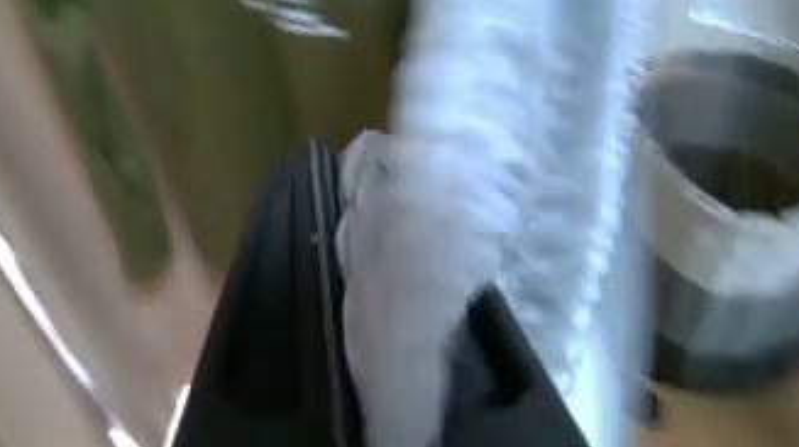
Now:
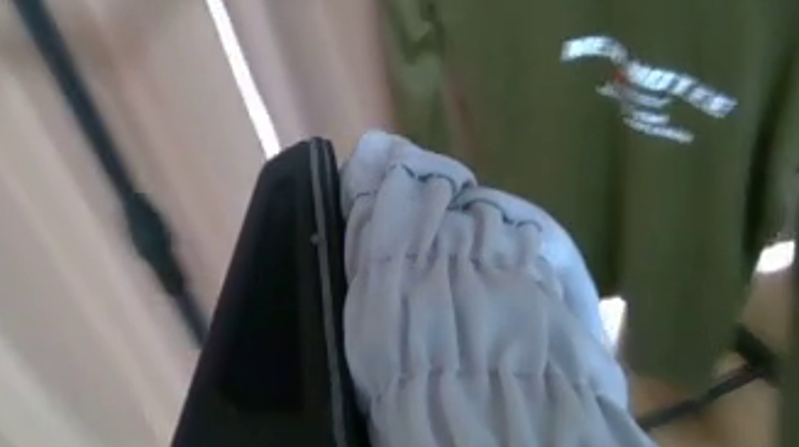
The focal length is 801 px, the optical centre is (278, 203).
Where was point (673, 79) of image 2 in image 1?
out of view
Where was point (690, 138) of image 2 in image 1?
[339, 31]
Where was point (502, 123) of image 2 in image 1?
[164, 62]
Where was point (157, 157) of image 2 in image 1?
out of view
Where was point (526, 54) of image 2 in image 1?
out of view
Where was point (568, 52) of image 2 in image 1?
out of view
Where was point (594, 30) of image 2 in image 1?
out of view
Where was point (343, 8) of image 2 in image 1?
out of view
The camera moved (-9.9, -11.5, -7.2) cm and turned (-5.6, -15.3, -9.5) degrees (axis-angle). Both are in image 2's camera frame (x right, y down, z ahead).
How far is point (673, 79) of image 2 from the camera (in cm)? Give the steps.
In image 1: out of view, so can't triangulate
Estimated depth ≈ 61.6 cm
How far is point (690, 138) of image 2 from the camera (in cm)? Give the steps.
In image 1: (339, 31)
Lens distortion: small
Without the rotation = (339, 31) rotated by (5.6, 15.3, 9.5) degrees = (606, -35)
Parallax in y = -35 - 138 = -173 px
Pixels from centre = -35 - 203 = -238 px
Depth = (focal length · move down - pixels from centre · move ahead) / parallax = (801 · (-11.5) - (-238) · (-7.2)) / (-173) = (-9211.5 - 1713.6) / (-173) = -10925.1 / (-173) = 63.2 cm
